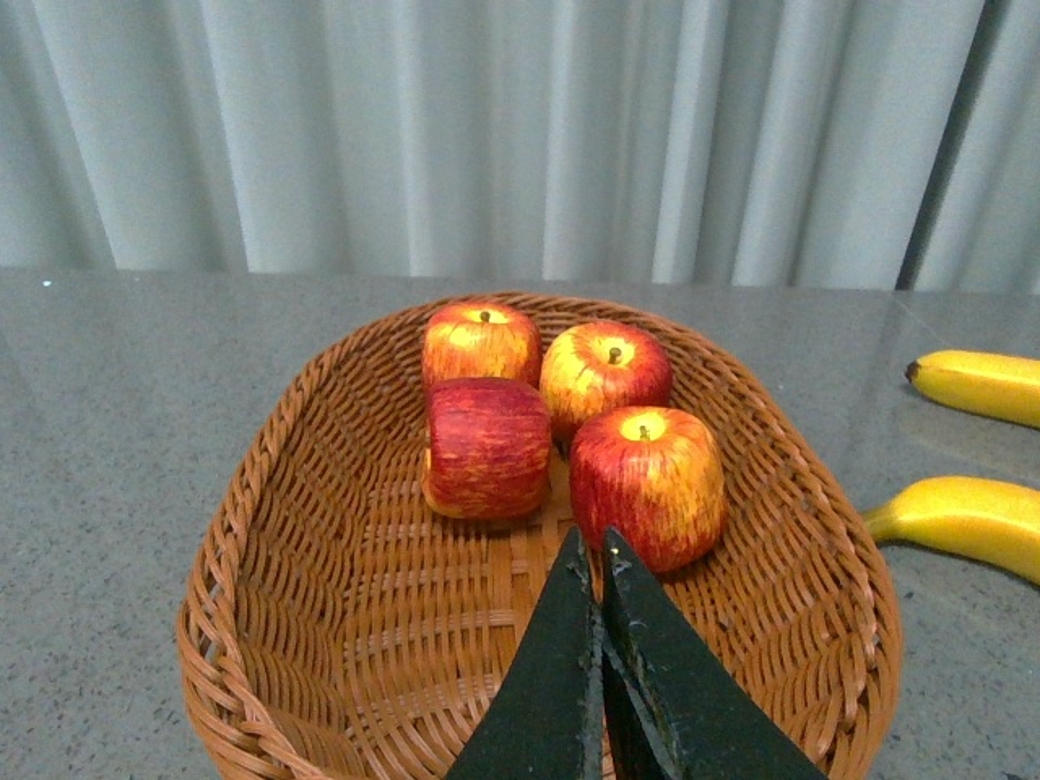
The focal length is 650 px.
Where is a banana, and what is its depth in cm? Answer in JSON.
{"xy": [977, 519], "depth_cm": 30.4}
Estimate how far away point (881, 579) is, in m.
0.21
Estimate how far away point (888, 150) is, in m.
0.58
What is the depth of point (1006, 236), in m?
0.63
